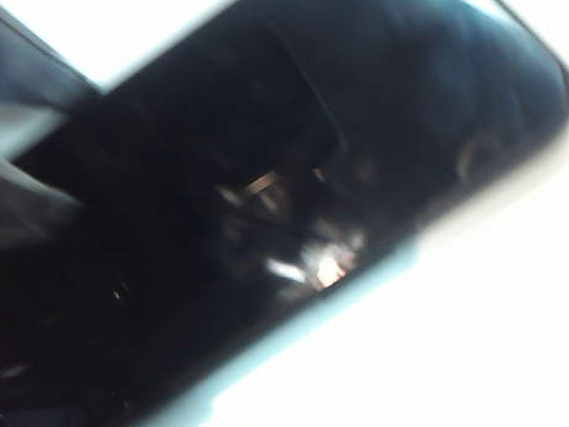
<question>Which is more close to camera, the point at (441, 85) or the point at (223, 9)?</question>
<answer>The point at (441, 85) is in front.</answer>
<question>Is the point at (525, 231) set back farther from the camera than the point at (266, 50)?</question>
<answer>No.</answer>
<question>what depth is the point at (181, 107) at</question>
<answer>Roughly 13.9 centimeters from the viewpoint.</answer>
<question>distance from camera to the point at (362, 376)?</question>
<answer>Close to 11.3 centimeters.</answer>
<question>I'd like the distance from the camera to the point at (306, 119).</question>
<answer>12.7 centimeters, roughly.</answer>
<question>Let me check the distance from the point at (306, 119) to the point at (441, 85).</question>
<answer>I get 3.0 centimeters.</answer>
